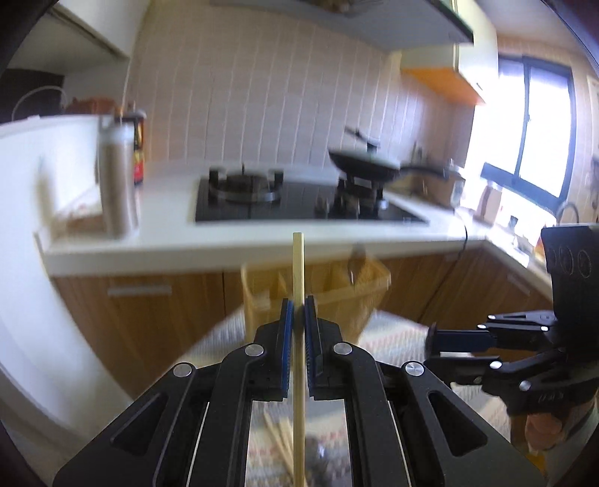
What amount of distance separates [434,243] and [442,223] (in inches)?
8.72

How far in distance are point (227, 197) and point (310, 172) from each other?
0.519 metres

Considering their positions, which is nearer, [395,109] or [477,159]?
[395,109]

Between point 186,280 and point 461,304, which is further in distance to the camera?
point 461,304

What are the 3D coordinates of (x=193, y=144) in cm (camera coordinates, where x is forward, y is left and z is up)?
(75.6, 40.9, 40.3)

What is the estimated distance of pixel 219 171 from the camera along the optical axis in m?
0.617

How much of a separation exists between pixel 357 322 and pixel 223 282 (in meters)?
0.263

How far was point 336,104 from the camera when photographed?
87.3 cm

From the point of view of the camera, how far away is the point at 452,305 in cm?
96.4

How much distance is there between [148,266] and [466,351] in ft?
1.453

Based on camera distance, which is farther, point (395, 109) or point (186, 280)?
point (395, 109)

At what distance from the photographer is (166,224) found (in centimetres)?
40.1

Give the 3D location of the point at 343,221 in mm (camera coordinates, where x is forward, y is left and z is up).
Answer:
(558, -110, 68)

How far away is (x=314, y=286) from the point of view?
0.329m

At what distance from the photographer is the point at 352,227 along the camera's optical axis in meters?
0.530

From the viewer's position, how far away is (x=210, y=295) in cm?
43.2

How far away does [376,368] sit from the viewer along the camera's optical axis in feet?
0.212

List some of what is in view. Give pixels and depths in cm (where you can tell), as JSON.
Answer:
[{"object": "white counter", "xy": [169, 240], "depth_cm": 35.1}, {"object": "wooden chopstick", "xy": [298, 270]}, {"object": "gas hob", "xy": [300, 202], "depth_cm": 63.0}, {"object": "black wok", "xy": [364, 165], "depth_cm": 67.3}]
